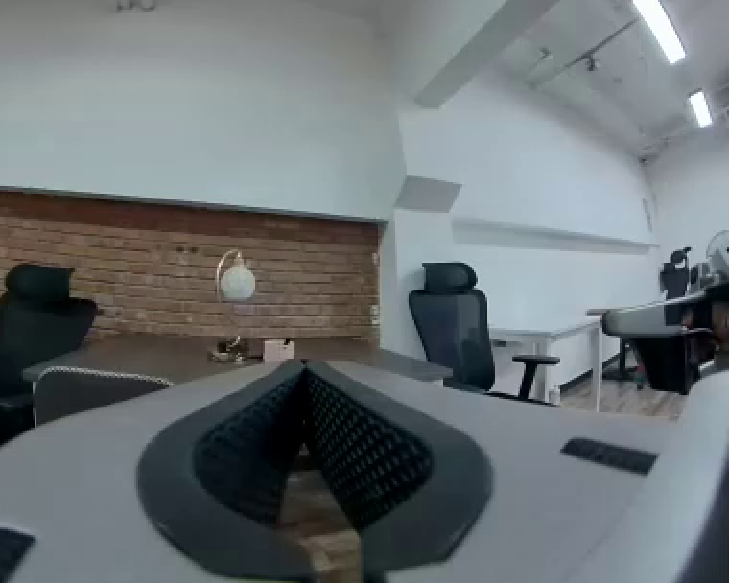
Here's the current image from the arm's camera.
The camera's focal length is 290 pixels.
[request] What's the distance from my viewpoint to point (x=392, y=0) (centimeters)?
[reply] roughly 149 cm
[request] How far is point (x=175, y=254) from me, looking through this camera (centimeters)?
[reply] roughly 127 cm
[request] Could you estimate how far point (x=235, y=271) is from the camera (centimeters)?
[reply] roughly 103 cm
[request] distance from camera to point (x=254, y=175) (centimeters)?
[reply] roughly 133 cm
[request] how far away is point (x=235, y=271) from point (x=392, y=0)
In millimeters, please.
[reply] roughly 2247 mm
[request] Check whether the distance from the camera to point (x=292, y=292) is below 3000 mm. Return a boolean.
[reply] true
